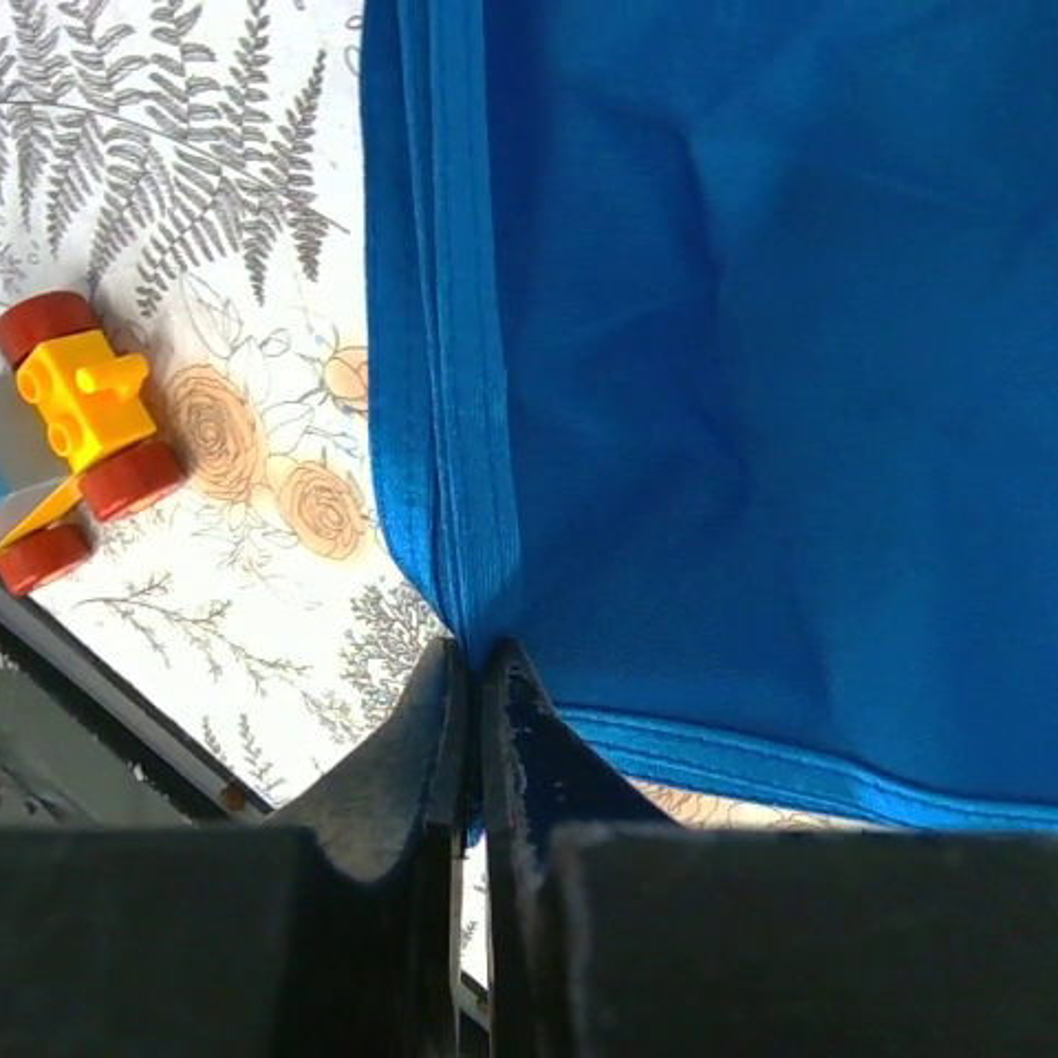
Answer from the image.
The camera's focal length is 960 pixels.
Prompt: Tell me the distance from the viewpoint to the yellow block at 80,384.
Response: 24.3 cm.

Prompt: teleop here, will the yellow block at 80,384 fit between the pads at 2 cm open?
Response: No.

